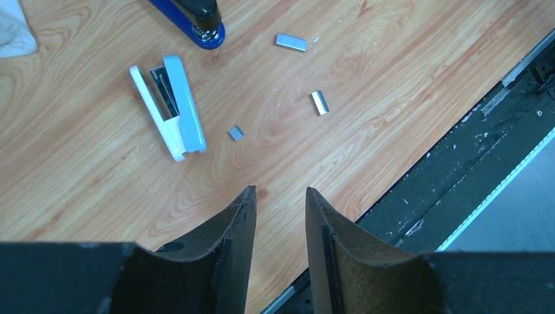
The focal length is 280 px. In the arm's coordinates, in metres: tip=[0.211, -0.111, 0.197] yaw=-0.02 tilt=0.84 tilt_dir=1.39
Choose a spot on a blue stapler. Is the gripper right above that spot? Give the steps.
Blue stapler: at (193, 14)
Where the gripper would land: (250, 164)
Error right in the image ~ -0.058 m
Error up in the image ~ 0.137 m
Image right, in the arm's axes = (cos(yaw), sin(yaw)) = (cos(-0.02), sin(-0.02)) = (1.000, -0.020)
Image up, in the arm's axes = (-sin(yaw), cos(yaw)) = (0.020, 1.000)
Move = error right * image right + error up * image up = -0.058 * (1.000, -0.020) + 0.137 * (0.020, 1.000) = (-0.055, 0.138) m
Goal = tip + move = (0.211, -0.111) + (-0.055, 0.138) = (0.156, 0.027) m
Distance to move = sqrt((-0.055)**2 + 0.138**2) = 0.149 m
Lined up (within 0.02 m)? 0.149 >= 0.02, so no
